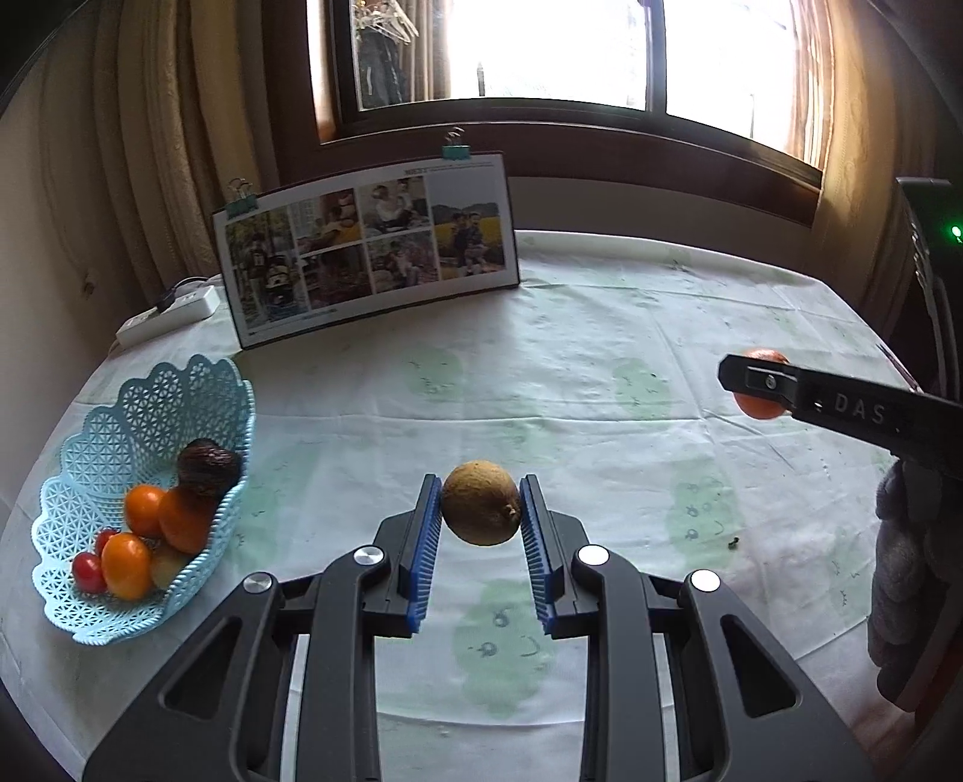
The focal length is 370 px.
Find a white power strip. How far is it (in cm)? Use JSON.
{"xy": [195, 305], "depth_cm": 36.6}
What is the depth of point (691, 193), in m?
0.598
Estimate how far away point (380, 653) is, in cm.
13.0
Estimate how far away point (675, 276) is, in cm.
38.8
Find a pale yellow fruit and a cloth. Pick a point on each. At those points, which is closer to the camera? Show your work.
Pale yellow fruit: pixel (479, 495), depth ≈ 10.9 cm
Cloth: pixel (579, 378), depth ≈ 26.0 cm
Depths: 10.9 < 26.0
Closer: pale yellow fruit
